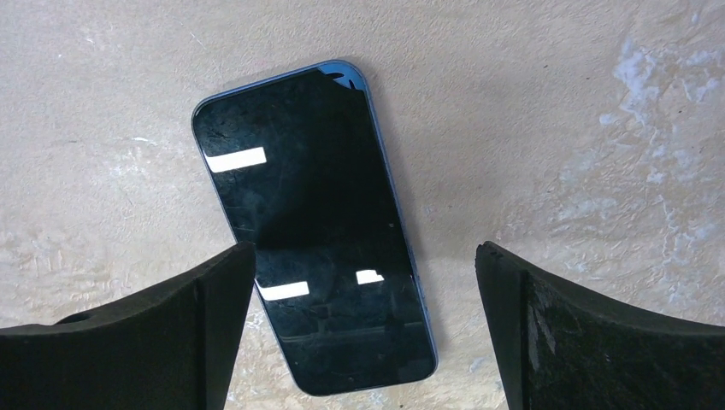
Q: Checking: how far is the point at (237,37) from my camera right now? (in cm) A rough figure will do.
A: 14 centimeters
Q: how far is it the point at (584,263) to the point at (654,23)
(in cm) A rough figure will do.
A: 9 centimeters
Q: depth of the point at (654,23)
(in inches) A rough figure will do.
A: 5 inches
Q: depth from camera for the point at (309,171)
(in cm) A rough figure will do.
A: 15 centimeters
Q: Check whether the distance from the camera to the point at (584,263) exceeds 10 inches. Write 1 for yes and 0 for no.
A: 0
